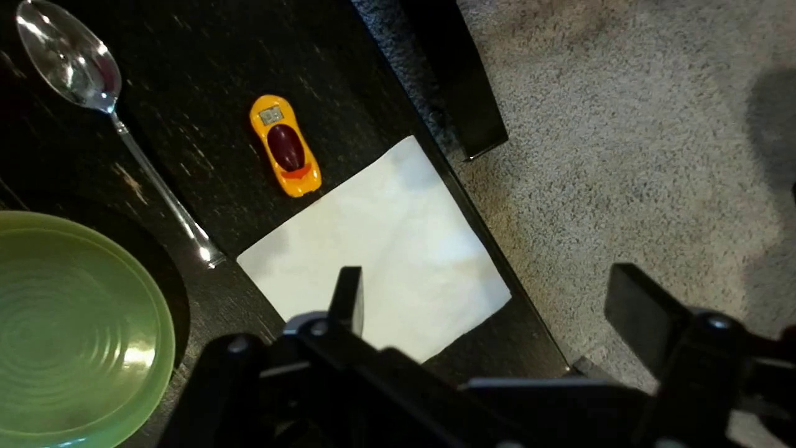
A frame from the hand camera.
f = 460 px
Roughly how long would you say the toy car near (286, 148) is? Report lengths in millimeters. Reply in plain English. The span of the toy car near (286, 148) along its longest direction is 74 mm.
I'm trying to tell which is farther from the camera, the spoon near (129, 138) or the white paper near (385, 249). Reply in plain English. Of the spoon near (129, 138) and the white paper near (385, 249), the one with the larger depth is the white paper.
dist the spoon near (129, 138) to the toy car near (286, 148)? Report lengths in millimeters. Reply in plain English. A string stretched from the spoon near (129, 138) to the toy car near (286, 148) would measure 104 mm.
Width across the toy car near (286, 148), please. Report lengths in millimeters. Reply in plain English. For the toy car near (286, 148), the width is 27 mm.
